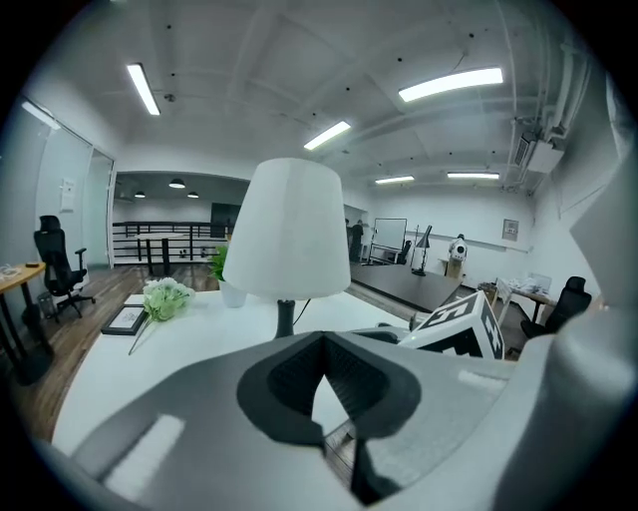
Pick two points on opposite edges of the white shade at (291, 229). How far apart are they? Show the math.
Physical size ≈ 14.8 cm
Opposite edges: (234, 229), (345, 229)
Size in the image = 345 - 234 = 111 px
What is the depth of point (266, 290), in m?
0.157
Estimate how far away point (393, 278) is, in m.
1.098
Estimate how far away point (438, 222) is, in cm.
385.4
